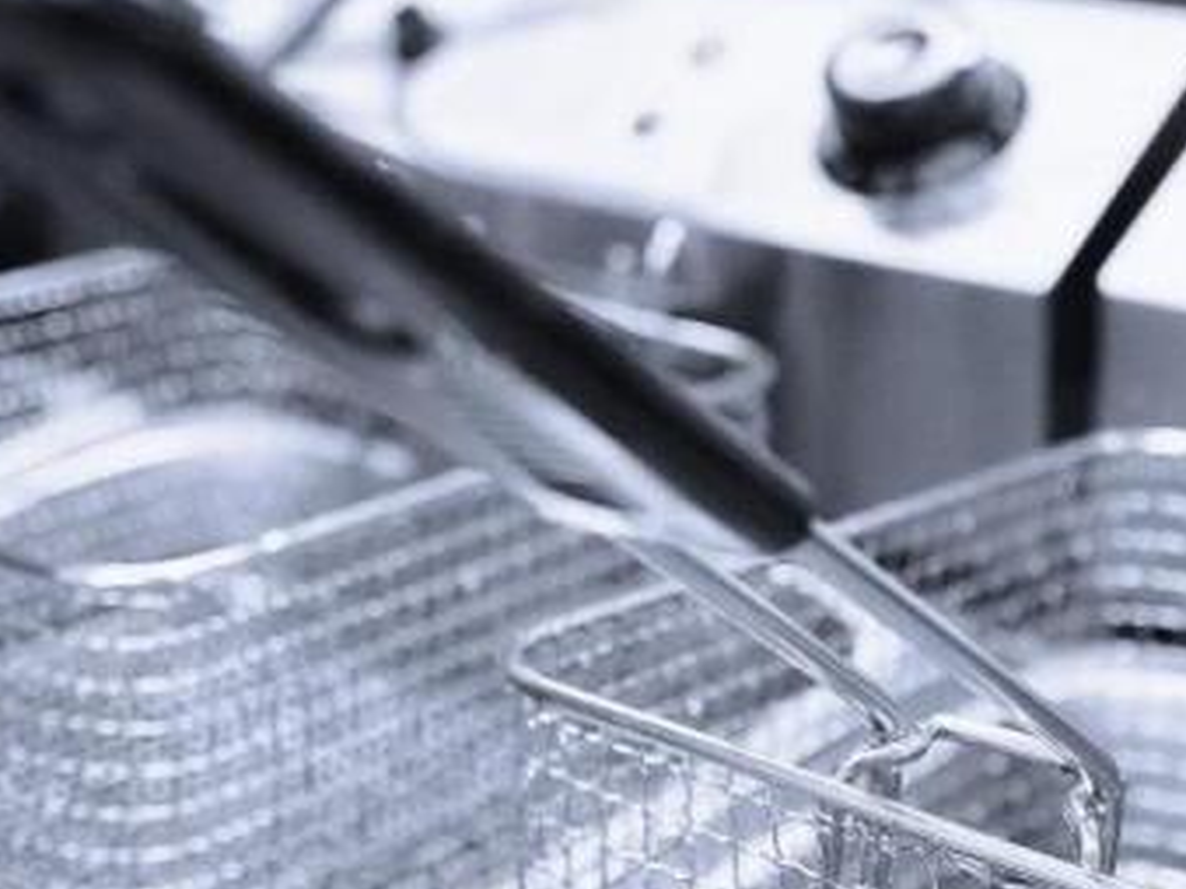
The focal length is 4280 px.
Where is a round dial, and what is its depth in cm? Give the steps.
Pixel: (918, 103)
Endpoints: (823, 134), (1016, 75)
Size in the image = sqrt((1016 - 823)^2 + (134 - 75)^2) = 202 px
True size ≈ 4.7 cm
Depth = focal length * true size / size in the image = 4280 * 4.7 / 202 = 99.6 cm
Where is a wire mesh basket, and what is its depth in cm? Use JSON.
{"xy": [71, 663], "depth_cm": 89.1}
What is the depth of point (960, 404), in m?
1.00
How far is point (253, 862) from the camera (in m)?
0.90
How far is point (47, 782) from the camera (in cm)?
88.7
